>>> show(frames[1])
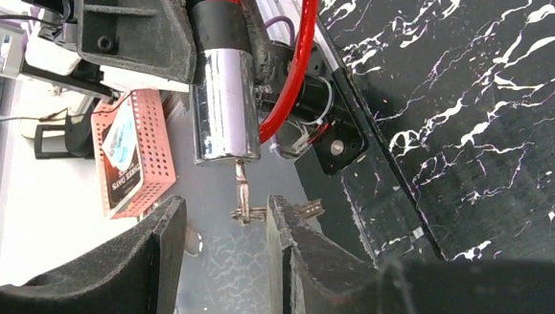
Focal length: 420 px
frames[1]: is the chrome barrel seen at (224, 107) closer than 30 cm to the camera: Yes
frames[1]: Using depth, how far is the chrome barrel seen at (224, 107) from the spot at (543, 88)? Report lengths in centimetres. 33.7 cm
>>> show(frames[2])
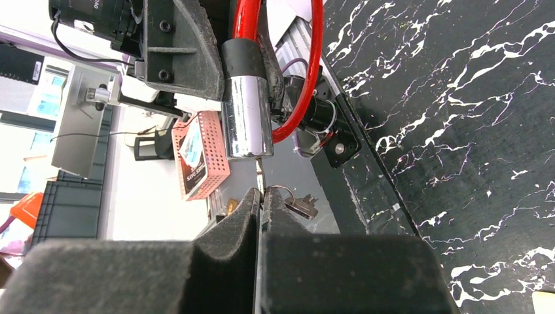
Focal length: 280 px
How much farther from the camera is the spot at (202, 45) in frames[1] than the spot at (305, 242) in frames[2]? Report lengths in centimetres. 11.3 cm
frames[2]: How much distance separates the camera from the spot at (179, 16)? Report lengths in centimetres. 17.1 cm
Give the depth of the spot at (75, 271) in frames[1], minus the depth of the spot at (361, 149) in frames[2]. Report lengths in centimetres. -40.6 cm
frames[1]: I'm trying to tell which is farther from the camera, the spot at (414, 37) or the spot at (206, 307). The spot at (206, 307)
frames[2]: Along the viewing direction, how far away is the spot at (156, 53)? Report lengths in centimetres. 17.9 cm
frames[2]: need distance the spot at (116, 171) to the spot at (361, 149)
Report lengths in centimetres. 233.0 cm
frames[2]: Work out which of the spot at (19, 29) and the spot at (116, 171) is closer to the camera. The spot at (19, 29)
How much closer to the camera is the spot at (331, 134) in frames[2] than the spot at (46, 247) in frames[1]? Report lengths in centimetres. 156.9 cm
